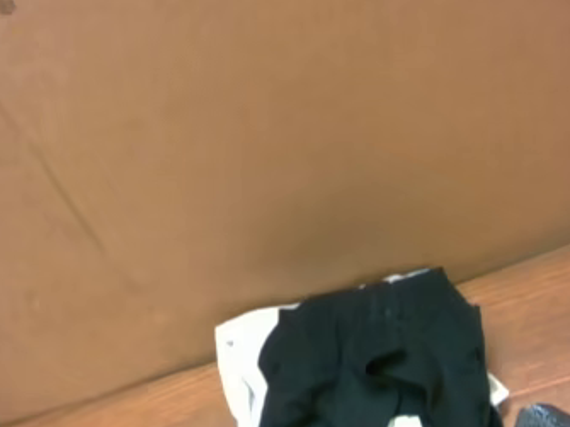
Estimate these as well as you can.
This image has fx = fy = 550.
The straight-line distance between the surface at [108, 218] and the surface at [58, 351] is 23.8 cm.
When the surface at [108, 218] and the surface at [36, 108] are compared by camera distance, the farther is the surface at [108, 218].
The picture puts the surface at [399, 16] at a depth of 46.3 cm.
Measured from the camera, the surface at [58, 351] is 67.0 cm away.
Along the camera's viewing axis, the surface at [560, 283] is 72.9 cm out.
